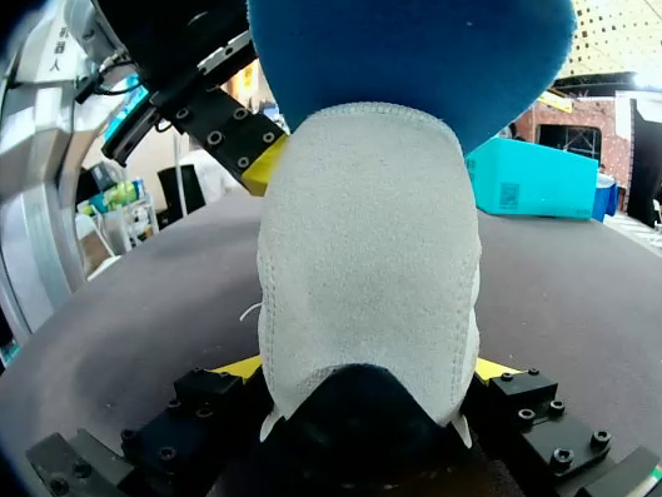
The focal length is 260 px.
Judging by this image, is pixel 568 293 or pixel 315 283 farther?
pixel 568 293

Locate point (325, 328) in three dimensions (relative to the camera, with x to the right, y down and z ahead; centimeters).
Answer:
(-0.1, 1.9, 6.2)

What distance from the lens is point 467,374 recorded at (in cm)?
6.3

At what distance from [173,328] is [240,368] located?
13.1 centimetres

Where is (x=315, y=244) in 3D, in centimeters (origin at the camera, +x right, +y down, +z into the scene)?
(-0.4, -0.1, 6.3)

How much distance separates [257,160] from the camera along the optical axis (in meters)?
0.096

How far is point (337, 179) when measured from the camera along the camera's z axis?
6.3 cm

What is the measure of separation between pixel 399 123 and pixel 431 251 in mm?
36

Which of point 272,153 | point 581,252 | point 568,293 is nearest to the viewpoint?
point 272,153

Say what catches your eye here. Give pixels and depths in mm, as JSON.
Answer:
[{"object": "pale grey shoe", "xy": [368, 268], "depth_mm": 60}]

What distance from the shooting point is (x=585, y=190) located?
351 millimetres

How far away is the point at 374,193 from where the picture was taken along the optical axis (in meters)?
0.061

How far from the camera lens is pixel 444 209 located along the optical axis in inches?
2.38

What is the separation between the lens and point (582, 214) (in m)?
0.371

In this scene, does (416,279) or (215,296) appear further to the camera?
(215,296)

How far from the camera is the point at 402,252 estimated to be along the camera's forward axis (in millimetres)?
59

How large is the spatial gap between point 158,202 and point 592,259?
346.6 centimetres

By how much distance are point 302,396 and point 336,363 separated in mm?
14
